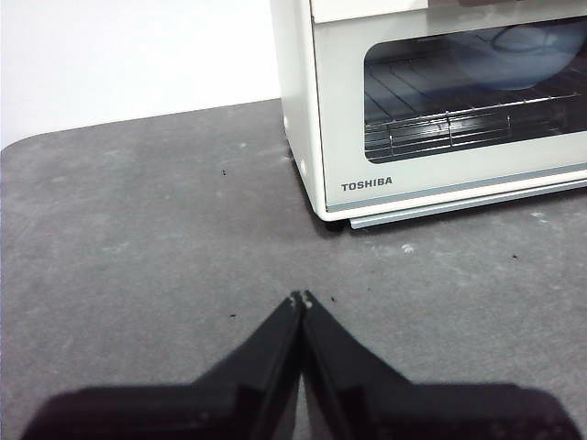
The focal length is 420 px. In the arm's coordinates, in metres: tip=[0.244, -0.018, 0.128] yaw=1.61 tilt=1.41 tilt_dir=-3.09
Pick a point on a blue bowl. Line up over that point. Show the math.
Blue bowl: pixel (515, 57)
Where the gripper would land: below the image
Error right in the image ≈ 0.156 m
Error up in the image ≈ 0.225 m
Image right, in the arm's axes = (cos(yaw), sin(yaw)) = (cos(1.61), sin(1.61)) = (-0.039, 0.999)
Image up, in the arm's axes = (-sin(yaw), cos(yaw)) = (-0.999, -0.039)
Move = error right · image right + error up · image up = 0.156 · (-0.039, 0.999) + 0.225 · (-0.999, -0.039) = (-0.231, 0.147) m
Goal = tip + move = (0.244, -0.018) + (-0.231, 0.147) = (0.013, 0.129) m
Distance to move = √((-0.231)² + 0.147²) = 0.274 m
Lined up before the move (within 0.02 m)? 0.274 ≥ 0.02, so no
